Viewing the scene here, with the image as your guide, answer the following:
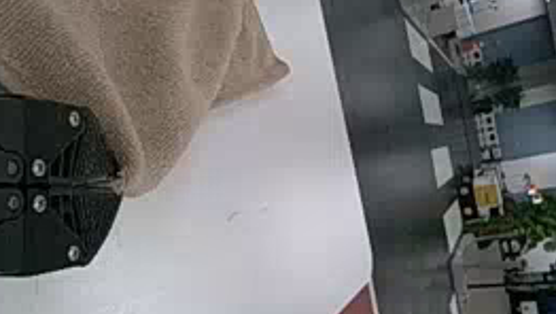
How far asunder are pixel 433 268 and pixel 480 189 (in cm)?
345.7

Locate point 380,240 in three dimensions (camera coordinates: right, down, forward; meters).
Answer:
(0.806, 0.660, 3.592)

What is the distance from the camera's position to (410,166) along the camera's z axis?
5.141 m

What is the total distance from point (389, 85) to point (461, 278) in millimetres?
3088

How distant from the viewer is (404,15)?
21.893ft

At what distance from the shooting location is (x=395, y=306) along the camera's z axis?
11.825 ft

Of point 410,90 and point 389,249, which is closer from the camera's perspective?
point 389,249

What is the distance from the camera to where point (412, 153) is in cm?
536.0

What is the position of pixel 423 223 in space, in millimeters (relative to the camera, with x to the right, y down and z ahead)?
(1650, 763, 5211)

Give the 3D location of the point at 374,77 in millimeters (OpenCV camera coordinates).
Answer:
(909, -747, 4403)

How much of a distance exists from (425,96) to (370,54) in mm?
2988

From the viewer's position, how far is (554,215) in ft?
26.639

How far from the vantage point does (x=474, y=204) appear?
847.0 centimetres

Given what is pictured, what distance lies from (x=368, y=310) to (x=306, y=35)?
8.952 feet

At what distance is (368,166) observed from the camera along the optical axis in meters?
3.653

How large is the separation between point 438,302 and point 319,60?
5.142 metres

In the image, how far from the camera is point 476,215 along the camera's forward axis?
8.451 metres

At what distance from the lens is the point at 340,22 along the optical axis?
370.4cm

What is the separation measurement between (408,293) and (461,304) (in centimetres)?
263.0

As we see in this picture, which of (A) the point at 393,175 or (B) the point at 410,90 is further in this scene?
(B) the point at 410,90
